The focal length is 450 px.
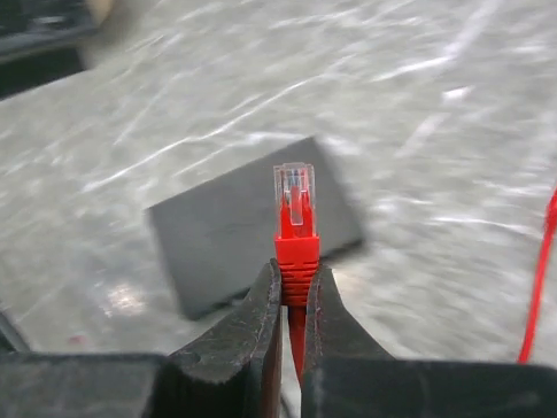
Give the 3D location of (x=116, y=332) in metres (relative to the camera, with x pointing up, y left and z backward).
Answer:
(-0.102, 0.133, -0.382)

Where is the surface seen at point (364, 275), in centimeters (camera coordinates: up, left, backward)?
(-5.4, -7.1, -36.5)

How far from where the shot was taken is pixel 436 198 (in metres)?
0.38

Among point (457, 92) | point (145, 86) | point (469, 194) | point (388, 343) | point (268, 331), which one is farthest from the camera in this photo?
point (145, 86)

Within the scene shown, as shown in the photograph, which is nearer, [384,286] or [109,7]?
[384,286]

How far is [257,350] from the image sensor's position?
0.260 feet

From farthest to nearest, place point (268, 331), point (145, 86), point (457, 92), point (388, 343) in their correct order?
point (145, 86), point (457, 92), point (388, 343), point (268, 331)

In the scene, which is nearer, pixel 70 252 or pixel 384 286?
pixel 384 286

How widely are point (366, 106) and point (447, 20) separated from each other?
0.13 metres

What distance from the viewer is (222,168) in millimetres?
421

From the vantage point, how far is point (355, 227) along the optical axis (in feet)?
1.17

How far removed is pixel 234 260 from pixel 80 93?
10.04 inches

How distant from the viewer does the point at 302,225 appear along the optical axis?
13.6 cm

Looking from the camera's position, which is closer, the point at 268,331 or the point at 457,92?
the point at 268,331

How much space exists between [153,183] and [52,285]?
0.405ft

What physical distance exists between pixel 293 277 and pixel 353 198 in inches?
10.48

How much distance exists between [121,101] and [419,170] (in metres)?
0.30

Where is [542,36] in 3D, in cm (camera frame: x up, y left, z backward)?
(16.8, -25.6, -42.0)

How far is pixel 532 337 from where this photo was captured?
0.33 metres

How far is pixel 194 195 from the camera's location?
38.6cm

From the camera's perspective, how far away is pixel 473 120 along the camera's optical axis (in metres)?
0.40

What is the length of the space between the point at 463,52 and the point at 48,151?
0.41 metres

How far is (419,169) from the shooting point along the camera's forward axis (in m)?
0.39
